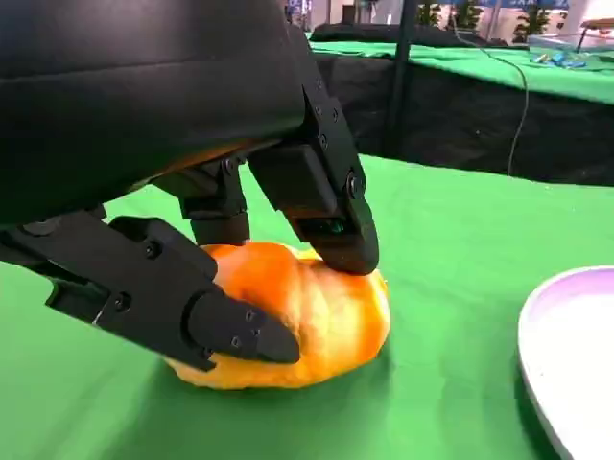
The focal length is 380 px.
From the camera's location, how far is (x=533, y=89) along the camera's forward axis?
64.7cm

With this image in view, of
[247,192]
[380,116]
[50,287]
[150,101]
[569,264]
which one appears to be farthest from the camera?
[380,116]

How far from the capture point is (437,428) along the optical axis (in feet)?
0.516

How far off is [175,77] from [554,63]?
0.890 meters

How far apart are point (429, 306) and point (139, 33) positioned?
0.212 meters

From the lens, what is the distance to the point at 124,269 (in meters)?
0.093

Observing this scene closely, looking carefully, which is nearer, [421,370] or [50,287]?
[421,370]

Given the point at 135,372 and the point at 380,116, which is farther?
the point at 380,116

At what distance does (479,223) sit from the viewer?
33.6 centimetres

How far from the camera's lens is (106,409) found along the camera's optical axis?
0.158m

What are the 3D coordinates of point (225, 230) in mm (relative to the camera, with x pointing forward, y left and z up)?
(163, 37, 0)

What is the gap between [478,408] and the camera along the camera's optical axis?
0.167 m

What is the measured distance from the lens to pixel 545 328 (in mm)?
195

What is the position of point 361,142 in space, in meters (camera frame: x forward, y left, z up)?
(0.765, -0.099, 0.181)

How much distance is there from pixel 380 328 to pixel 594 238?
0.270 m

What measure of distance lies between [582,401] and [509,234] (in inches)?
7.05

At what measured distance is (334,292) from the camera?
0.160 metres
